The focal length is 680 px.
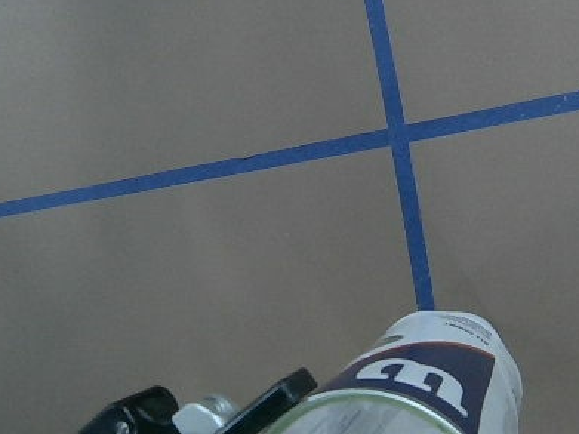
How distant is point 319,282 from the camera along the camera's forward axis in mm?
411

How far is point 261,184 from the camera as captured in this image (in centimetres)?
41.9

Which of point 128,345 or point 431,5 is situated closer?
point 431,5

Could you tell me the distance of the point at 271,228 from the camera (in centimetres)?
41.9

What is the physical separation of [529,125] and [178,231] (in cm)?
22.0

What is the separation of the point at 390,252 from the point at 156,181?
0.519ft

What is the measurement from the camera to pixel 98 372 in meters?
0.463

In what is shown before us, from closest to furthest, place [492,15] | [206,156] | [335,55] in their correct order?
[492,15]
[335,55]
[206,156]

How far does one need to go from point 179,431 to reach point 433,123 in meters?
0.234

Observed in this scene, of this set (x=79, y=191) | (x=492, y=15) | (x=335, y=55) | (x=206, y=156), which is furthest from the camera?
(x=79, y=191)

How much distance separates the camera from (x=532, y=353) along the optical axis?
0.375 m

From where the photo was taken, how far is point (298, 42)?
1.336 feet

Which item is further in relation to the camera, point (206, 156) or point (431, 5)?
point (206, 156)

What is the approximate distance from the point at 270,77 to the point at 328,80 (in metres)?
0.037

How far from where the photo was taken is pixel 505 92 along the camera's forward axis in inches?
14.65

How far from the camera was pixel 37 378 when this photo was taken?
1.572ft

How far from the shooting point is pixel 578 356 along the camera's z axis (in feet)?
1.207

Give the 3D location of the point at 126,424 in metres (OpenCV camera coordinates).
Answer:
(-0.050, 0.064, 0.211)

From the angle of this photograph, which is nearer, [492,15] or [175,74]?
[492,15]

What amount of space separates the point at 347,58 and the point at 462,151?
0.282ft

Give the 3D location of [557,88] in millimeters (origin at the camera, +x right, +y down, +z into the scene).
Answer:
(142, -68, 364)

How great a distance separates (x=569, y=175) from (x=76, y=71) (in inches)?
12.45

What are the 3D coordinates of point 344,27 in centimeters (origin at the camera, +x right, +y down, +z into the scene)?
(3.2, -11.1, 39.8)
